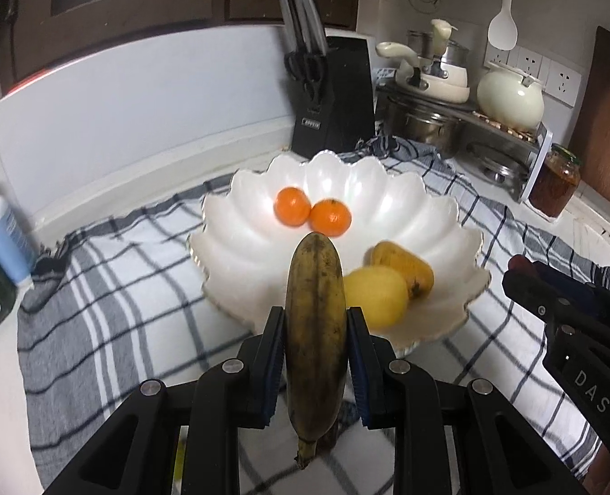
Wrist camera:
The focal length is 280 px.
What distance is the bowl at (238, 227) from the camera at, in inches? 11.8 inches
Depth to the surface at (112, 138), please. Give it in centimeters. 31.3 centimeters
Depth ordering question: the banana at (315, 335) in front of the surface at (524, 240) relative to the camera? yep
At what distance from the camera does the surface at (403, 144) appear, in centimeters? 51.8 centimeters
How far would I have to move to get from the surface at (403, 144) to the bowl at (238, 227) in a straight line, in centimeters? 39.9 centimeters
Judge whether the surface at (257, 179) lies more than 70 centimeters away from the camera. nope
